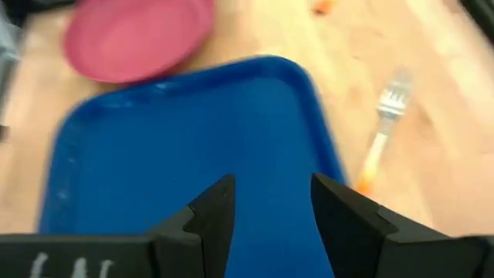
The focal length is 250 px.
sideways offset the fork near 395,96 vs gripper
About 17.1 cm to the right.

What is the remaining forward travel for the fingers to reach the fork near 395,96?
21.1 cm in the pointing direction.

